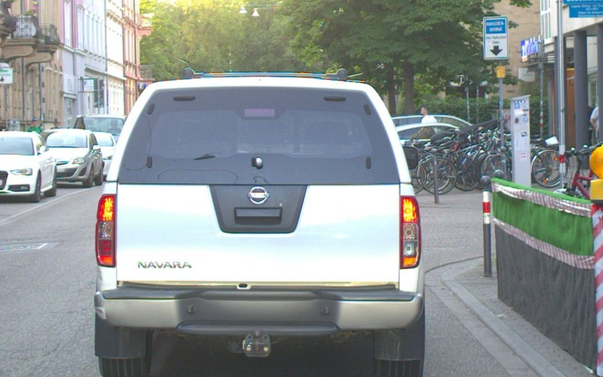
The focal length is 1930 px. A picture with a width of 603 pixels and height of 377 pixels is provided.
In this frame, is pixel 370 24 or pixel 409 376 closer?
pixel 409 376

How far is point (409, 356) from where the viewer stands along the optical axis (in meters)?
10.6

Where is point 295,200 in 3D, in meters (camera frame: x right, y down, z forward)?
(-0.03, 0.06, 9.97)

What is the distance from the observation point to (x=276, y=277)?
9929 millimetres

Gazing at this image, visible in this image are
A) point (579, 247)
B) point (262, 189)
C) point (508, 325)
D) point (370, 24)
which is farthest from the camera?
point (370, 24)

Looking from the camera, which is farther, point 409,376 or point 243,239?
point 409,376

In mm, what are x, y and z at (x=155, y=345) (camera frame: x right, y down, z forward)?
(-798, 849, 10547)

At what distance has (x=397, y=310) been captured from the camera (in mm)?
9823

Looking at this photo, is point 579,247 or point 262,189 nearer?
point 262,189

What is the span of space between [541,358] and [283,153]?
94.3 inches

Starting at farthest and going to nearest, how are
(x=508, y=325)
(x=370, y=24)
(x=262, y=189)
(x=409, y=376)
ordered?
(x=370, y=24), (x=508, y=325), (x=409, y=376), (x=262, y=189)

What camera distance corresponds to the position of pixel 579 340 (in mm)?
12893

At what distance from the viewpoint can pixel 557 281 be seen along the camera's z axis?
13.6 m

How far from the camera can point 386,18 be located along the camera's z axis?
178 ft

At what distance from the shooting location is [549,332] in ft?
45.8

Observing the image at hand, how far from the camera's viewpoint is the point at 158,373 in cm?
1087

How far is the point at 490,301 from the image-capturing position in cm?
1622

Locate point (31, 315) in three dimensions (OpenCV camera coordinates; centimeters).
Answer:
(-213, 100, 1523)

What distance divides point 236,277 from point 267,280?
160 mm

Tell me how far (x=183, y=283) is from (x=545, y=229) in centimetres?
486

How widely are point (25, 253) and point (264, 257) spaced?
1327 centimetres

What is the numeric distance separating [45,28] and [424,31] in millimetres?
19571

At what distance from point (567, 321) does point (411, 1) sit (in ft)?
134
